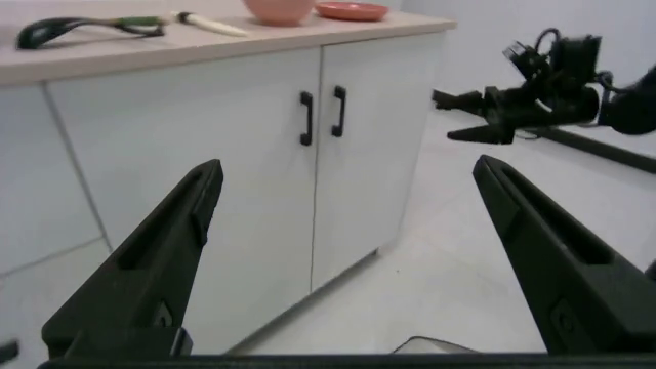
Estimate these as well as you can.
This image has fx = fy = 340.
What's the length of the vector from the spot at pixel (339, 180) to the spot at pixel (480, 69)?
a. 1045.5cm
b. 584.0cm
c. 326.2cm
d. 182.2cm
d
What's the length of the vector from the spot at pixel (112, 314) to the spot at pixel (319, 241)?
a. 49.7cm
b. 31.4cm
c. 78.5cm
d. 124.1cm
c
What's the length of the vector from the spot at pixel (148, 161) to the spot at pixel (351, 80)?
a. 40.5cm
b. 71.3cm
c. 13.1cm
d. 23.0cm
a
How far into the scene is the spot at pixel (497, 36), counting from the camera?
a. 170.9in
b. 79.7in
b
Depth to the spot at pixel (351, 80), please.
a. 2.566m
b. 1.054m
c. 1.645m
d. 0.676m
d
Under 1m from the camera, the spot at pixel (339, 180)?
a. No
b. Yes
b
